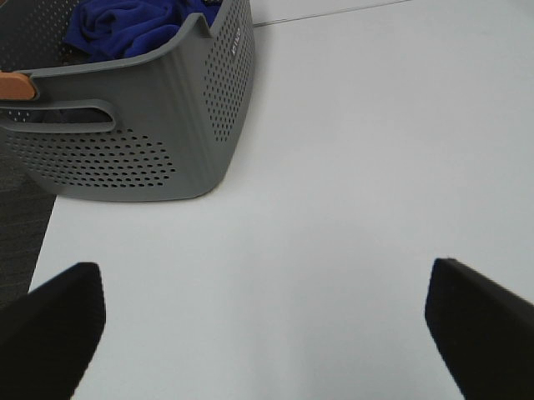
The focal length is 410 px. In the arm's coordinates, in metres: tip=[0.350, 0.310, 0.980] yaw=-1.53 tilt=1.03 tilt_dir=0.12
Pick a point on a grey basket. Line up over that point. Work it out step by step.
Grey basket: pixel (175, 100)
Going straight down, the gripper lands: below the image
Offset right in the image ≈ -0.090 m
Offset up in the image ≈ 0.229 m
Image right, in the arm's axes = (cos(yaw), sin(yaw)) = (cos(-1.53), sin(-1.53)) = (0.041, -0.999)
Image up, in the arm's axes = (-sin(yaw), cos(yaw)) = (0.999, 0.041)
Move = offset right * image right + offset up * image up = -0.090 * (0.041, -0.999) + 0.229 * (0.999, 0.041) = (0.225, 0.099) m
New position = tip + move = (0.350, 0.310) + (0.225, 0.099) = (0.575, 0.409) m
Distance to move = sqrt(0.225^2 + 0.099^2) = 0.246 m
Already lined up (within 0.02 m)? 0.246 >= 0.02, so no
